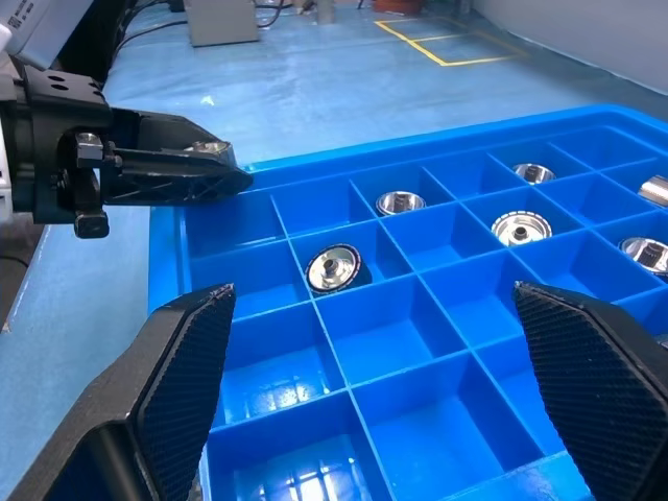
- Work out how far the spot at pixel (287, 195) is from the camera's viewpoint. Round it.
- It's roughly 27 cm from the lens.
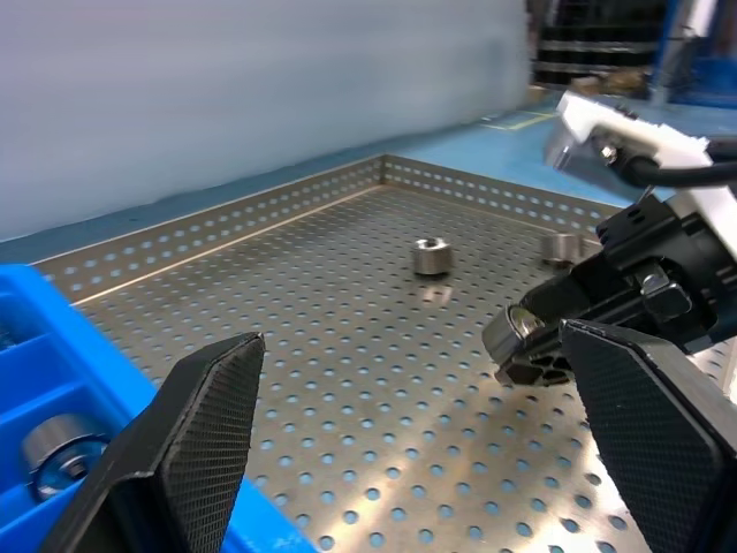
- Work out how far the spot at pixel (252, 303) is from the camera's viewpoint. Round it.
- It's roughly 38 cm from the lens.
